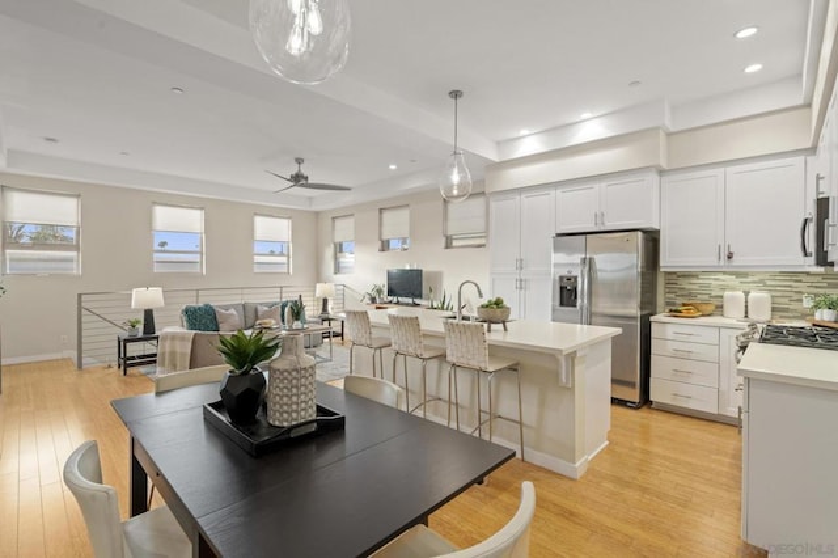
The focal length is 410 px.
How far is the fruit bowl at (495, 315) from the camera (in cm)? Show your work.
Opposite edges: (477, 315), (510, 315)
Real span ≈ 25.1 cm
Span in pixels = 510 − 477 = 33 px
Depth = focal length × real span ÷ span in pixels = 410 × 25.1 ÷ 33 = 311.8 cm
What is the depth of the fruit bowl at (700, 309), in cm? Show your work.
Opposite edges: (682, 308), (715, 308)
Real span ≈ 33.3 cm
Span in pixels = 715 − 682 = 33 px
Depth = focal length × real span ÷ span in pixels = 410 × 33.3 ÷ 33 = 413.7 cm
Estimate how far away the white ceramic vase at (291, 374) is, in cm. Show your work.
Opposite edges: (290, 333), (291, 426)
Real span ≈ 32.2 cm
Span in pixels = √((291 − 290)² + (426 − 333)²) = 93 px
Depth = focal length × real span ÷ span in pixels = 410 × 32.2 ÷ 93 = 142.0 cm
